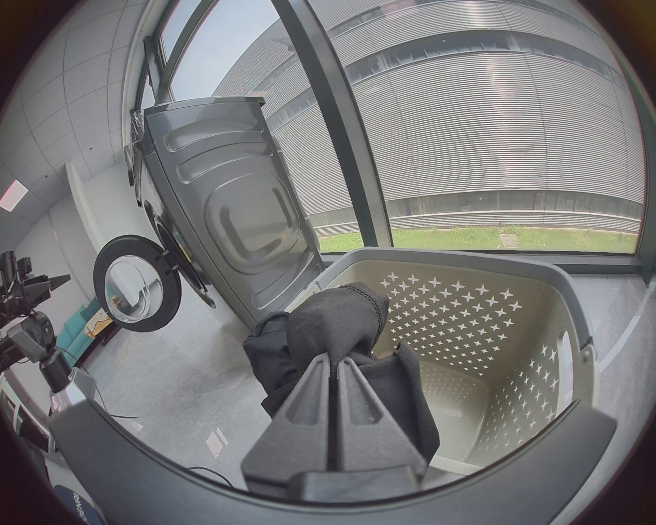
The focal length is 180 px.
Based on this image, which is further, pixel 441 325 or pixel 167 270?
pixel 167 270

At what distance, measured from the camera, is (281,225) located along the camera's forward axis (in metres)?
0.535

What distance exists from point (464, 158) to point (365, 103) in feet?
1.333

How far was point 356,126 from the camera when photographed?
0.547 m

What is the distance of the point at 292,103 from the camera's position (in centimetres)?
59.9

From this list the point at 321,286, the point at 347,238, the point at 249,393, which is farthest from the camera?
the point at 347,238

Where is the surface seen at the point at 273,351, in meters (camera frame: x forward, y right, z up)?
(0.181, -0.061, -0.099)

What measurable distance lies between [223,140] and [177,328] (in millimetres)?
1362

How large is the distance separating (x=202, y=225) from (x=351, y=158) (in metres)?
0.493

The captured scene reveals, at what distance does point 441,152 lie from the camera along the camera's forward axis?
0.496 metres

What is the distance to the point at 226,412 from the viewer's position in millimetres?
442

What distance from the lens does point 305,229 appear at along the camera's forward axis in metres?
0.623

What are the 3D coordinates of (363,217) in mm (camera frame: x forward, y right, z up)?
(661, 133, 169)

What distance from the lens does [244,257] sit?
436 mm

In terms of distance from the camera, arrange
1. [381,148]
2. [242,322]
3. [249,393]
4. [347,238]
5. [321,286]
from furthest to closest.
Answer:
[347,238] > [381,148] > [249,393] > [242,322] > [321,286]

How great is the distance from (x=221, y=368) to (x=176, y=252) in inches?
20.85

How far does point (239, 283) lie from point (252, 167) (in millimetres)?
320

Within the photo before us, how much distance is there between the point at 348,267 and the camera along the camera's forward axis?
34.4 centimetres

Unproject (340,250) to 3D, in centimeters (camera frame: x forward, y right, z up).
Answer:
(103.3, 7.2, 7.0)

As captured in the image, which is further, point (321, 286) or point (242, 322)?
point (242, 322)

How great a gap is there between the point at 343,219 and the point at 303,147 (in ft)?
1.308

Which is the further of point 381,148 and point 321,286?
point 381,148

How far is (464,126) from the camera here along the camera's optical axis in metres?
0.401
